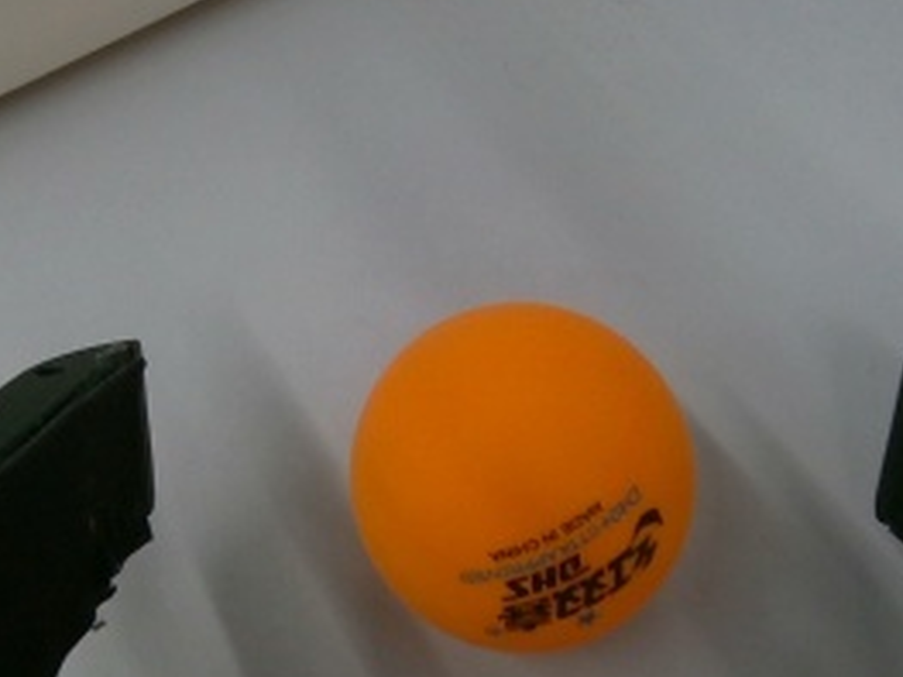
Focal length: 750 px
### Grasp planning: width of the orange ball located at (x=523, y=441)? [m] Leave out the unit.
0.037

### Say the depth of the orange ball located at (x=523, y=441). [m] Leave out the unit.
0.073

